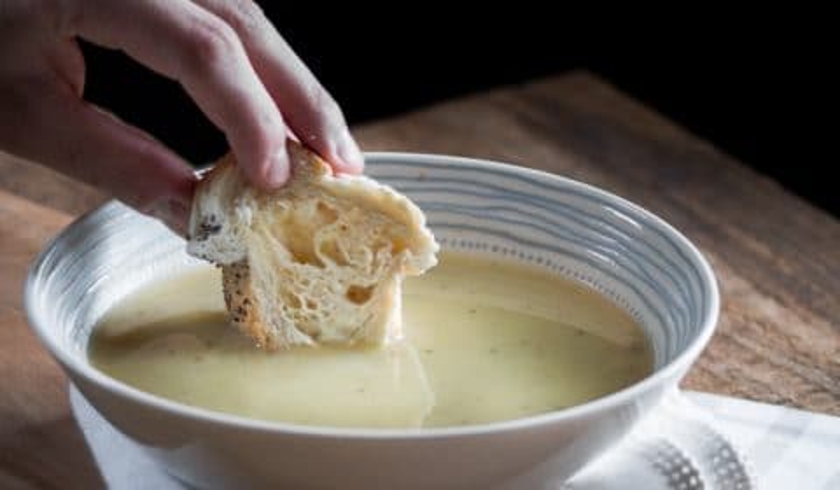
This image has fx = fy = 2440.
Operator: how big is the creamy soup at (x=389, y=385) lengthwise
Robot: 176 millimeters
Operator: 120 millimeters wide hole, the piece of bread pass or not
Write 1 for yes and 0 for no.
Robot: 1
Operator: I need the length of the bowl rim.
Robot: 188 millimeters
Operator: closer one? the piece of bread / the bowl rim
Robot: the bowl rim
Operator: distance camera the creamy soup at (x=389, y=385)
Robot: 746 millimeters
